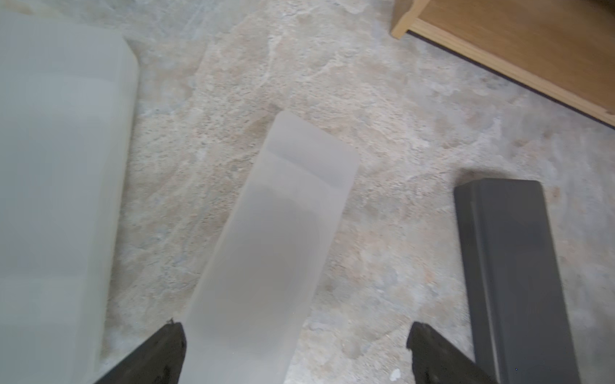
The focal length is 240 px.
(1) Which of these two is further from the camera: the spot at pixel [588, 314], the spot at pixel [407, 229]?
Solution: The spot at pixel [588, 314].
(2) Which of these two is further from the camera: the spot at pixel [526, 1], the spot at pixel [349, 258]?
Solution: The spot at pixel [526, 1].
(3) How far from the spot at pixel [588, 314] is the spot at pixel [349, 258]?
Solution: 24.2 cm.
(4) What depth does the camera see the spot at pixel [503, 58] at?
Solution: 23.2 cm.
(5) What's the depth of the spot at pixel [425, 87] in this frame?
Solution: 23.1 cm.
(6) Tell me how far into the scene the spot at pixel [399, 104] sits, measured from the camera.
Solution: 22.0 cm.
